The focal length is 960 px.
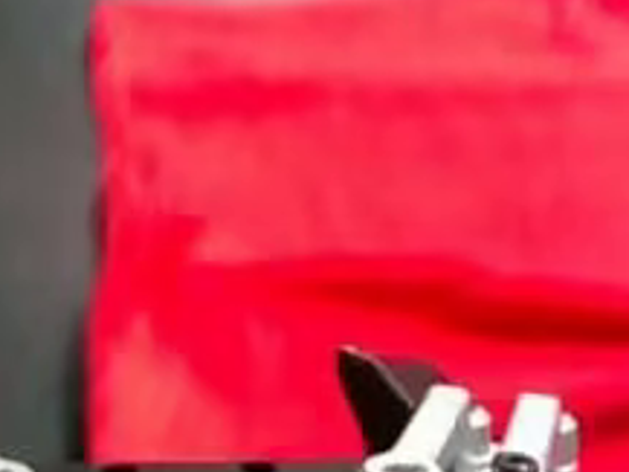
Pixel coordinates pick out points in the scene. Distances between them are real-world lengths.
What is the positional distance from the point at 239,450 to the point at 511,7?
1.073 ft

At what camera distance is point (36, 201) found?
1.254ft

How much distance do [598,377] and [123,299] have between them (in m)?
0.15

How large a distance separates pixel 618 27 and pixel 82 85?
27.5 cm

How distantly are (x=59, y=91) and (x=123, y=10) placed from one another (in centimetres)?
7.5

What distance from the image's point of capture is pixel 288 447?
0.961 ft

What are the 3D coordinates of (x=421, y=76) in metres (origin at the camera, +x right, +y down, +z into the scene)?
(0.048, -0.075, 0.459)

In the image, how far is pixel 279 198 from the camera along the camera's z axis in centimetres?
39.0

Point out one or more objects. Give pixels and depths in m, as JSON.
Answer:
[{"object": "T-shirt", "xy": [563, 160], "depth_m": 0.419}]

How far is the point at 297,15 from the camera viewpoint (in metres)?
0.50

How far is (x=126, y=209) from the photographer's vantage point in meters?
0.37

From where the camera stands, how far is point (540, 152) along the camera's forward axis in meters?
0.42

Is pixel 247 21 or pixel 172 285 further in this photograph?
pixel 247 21

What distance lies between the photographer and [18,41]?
483 mm

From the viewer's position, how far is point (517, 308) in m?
0.34

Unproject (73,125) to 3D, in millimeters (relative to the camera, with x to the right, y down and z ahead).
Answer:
(-111, -50, 426)

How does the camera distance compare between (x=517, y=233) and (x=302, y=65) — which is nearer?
(x=517, y=233)

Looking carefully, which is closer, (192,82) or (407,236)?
(407,236)
